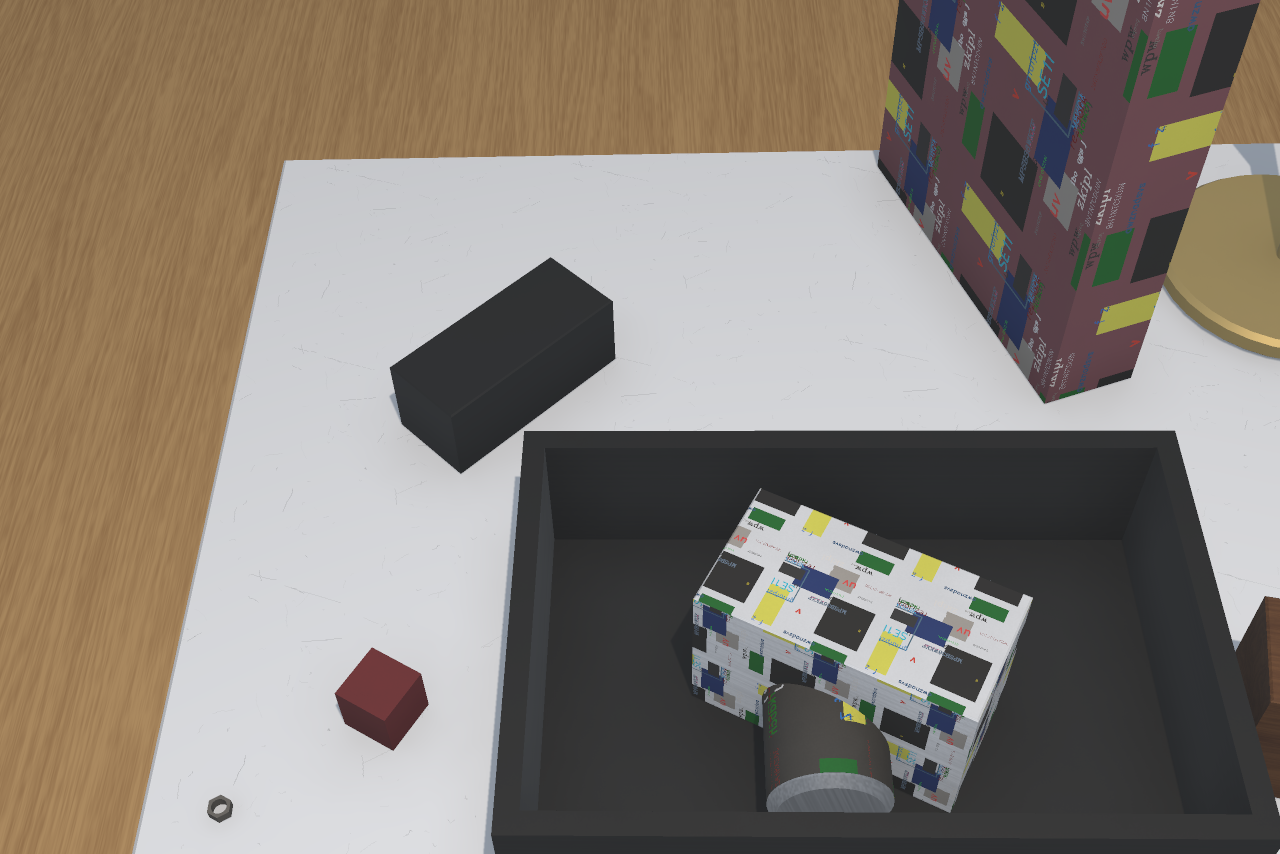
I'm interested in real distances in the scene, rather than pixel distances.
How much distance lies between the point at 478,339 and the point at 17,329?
1451mm

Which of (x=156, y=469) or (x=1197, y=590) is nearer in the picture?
(x=1197, y=590)

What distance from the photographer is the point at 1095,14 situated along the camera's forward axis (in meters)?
0.666

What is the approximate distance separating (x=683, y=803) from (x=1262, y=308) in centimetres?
42.9

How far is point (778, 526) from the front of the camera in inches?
26.05

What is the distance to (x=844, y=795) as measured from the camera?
623 mm

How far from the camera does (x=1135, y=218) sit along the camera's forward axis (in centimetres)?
72.1

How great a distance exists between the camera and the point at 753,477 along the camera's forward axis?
71.9 cm

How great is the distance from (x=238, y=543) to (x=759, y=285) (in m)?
0.322

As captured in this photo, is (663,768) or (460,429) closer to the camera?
(663,768)

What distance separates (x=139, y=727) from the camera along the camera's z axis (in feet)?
5.404

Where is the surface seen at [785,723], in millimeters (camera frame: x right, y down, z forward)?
(61, 124, 641)

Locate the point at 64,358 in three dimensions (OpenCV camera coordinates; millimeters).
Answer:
(-751, -89, 1996)

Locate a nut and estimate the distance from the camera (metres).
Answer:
[217,802], 0.672 metres

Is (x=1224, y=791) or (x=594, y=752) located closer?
(x=1224, y=791)

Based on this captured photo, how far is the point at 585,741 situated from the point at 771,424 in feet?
0.686

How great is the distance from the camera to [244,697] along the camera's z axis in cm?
70.9

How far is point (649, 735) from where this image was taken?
2.260 feet
